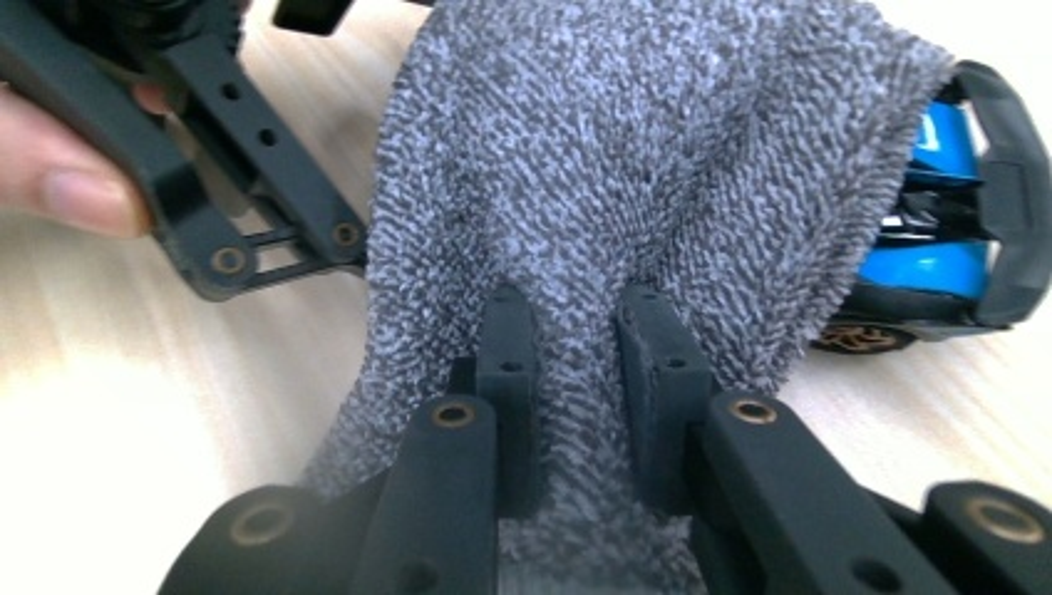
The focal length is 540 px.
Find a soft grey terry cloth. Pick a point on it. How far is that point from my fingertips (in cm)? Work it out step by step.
Where the fingertips would meet: pixel (567, 328), depth ≈ 11.2 cm
Soft grey terry cloth: pixel (646, 162), depth ≈ 9.5 cm
Forward = object depth - fingertip depth = 9.5 - 11.2 = -1.7 cm
Right of the fingertips ≈ 1.3 cm
Down from the fingertips ≈ -3.0 cm
Total distance = sqrt(forward^2 + right^2 + down^2) = sqrt((-1.7)^2 + 1.3^2 + (-3.0)^2) = 3.7 cm
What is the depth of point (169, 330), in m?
0.155
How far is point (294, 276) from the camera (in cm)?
11.0
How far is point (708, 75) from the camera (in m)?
0.093
